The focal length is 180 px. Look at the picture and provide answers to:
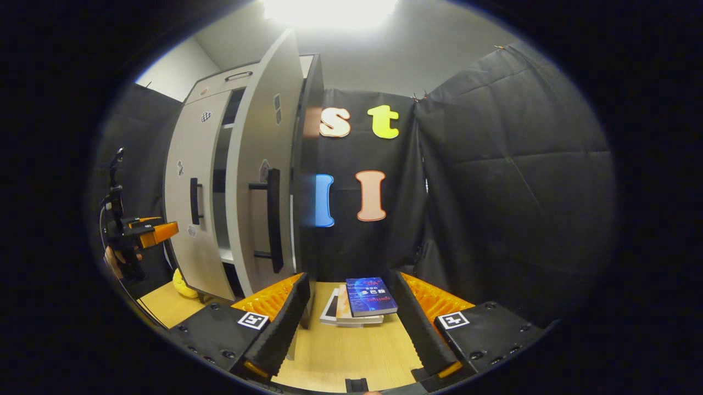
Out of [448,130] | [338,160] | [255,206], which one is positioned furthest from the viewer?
[338,160]

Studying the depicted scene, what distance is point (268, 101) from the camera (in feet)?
0.661

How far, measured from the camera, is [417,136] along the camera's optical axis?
1.072 metres

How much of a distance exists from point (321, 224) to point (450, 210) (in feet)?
2.298

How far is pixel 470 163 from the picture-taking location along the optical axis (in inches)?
24.62

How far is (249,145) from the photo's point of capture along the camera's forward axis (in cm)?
17.5

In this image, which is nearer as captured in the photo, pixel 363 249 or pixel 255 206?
pixel 255 206

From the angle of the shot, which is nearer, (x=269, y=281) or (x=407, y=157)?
(x=269, y=281)

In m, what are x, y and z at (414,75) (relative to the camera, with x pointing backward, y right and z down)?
(-1.003, 0.499, -1.145)

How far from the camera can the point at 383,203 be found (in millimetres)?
1059

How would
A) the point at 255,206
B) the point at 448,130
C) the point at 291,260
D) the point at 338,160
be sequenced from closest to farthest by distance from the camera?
the point at 255,206 → the point at 291,260 → the point at 448,130 → the point at 338,160

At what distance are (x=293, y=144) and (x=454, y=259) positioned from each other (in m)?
0.903

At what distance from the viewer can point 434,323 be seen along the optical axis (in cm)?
6.4

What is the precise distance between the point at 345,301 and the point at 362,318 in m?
0.132

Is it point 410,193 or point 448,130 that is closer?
point 448,130

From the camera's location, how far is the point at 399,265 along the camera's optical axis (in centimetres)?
105.0

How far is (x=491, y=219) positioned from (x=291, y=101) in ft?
2.571

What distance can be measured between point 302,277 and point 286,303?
4.9cm

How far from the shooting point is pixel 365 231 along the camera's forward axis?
1044 mm

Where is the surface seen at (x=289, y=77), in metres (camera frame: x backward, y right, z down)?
(-0.262, -0.131, -0.295)

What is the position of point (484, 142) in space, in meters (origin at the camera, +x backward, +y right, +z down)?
(-0.524, 0.531, -0.270)

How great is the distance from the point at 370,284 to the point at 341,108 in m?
1.203

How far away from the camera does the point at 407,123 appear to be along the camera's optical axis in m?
1.090
